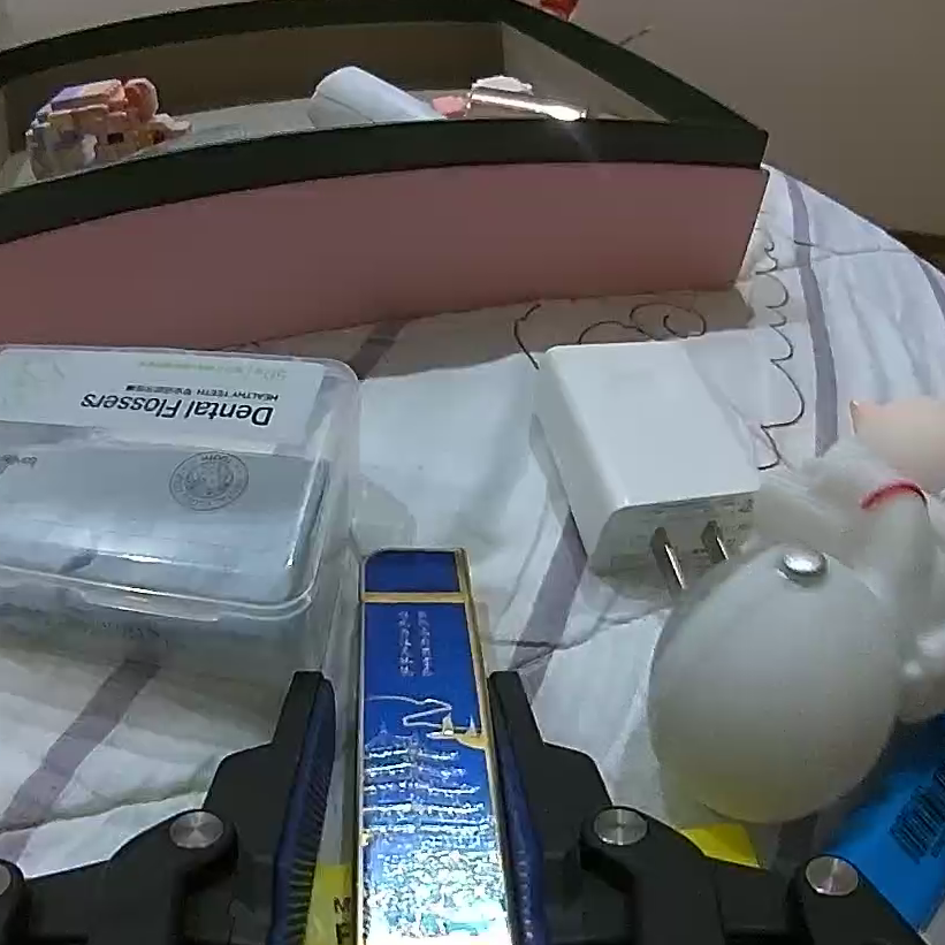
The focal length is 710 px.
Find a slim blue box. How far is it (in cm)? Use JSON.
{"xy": [437, 924], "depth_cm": 7.7}
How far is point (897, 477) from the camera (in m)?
0.104
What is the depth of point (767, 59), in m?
1.276
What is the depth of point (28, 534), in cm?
11.2
